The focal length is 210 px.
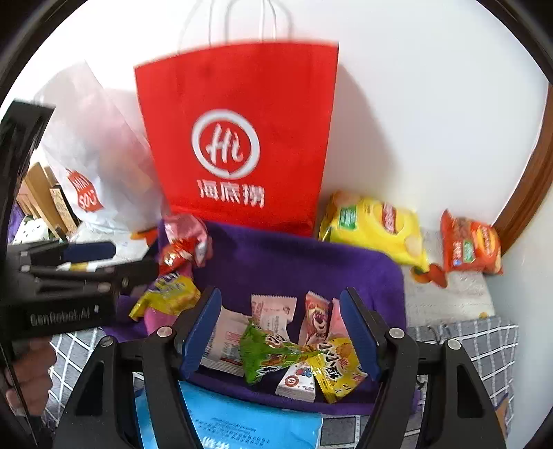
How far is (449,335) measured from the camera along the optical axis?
0.20m

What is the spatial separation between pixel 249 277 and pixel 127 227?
24.2cm

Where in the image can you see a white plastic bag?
[96,162]

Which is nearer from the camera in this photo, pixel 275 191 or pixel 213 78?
pixel 213 78

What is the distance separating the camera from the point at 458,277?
0.931 feet

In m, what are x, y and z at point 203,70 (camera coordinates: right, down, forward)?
(-0.075, -0.160, 0.151)

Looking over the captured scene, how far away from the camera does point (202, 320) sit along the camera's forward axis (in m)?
0.08

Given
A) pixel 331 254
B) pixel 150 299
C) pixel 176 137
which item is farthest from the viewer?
pixel 331 254

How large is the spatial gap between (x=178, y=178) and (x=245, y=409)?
0.907 ft

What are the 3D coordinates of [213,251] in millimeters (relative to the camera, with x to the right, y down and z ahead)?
(-98, 23, 299)

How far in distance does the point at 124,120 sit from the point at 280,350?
371 millimetres

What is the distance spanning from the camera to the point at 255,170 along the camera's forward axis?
0.761ft

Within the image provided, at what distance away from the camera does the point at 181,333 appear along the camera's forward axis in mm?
70

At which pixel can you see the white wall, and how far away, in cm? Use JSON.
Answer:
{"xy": [431, 121], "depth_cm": 22.6}

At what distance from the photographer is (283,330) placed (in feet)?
0.67

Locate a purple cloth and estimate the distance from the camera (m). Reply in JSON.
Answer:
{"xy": [294, 262], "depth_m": 0.289}

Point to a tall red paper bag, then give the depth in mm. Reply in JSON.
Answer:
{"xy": [238, 137], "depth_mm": 205}

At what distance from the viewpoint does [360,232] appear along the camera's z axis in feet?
0.95

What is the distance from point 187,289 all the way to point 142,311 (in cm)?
5.8

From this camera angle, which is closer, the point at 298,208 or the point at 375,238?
the point at 298,208

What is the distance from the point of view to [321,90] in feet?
0.49
